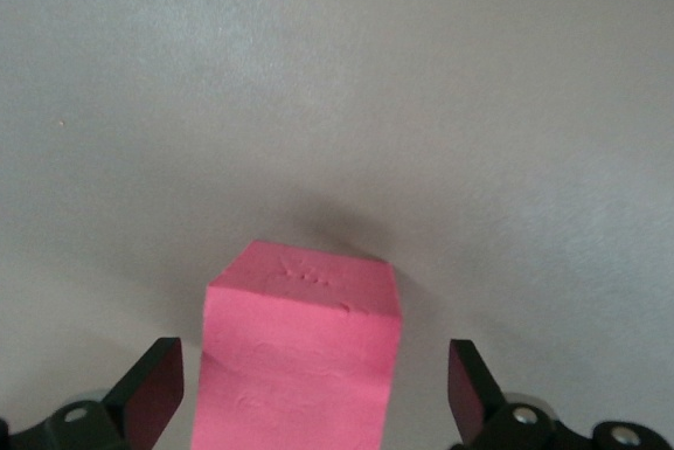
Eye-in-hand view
Prompt: From this vantage point, how far off is the red-pink block?
(1) 14 centimeters
(2) 26 centimeters
Response: 1

